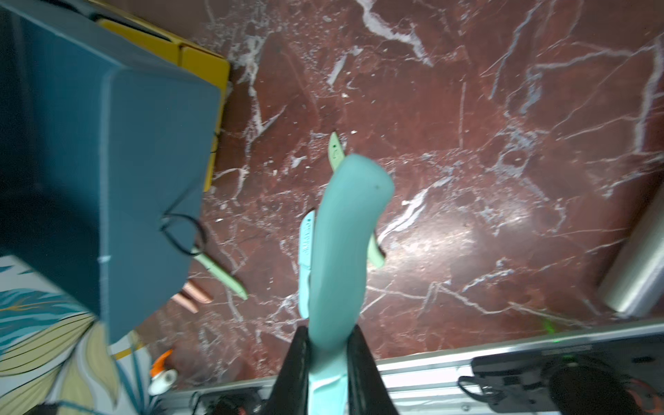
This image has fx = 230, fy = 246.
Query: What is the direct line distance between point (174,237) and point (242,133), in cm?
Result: 19.2
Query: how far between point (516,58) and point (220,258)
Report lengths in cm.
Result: 47.1
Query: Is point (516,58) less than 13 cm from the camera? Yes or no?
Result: No.
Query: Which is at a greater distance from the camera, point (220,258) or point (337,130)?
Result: point (220,258)
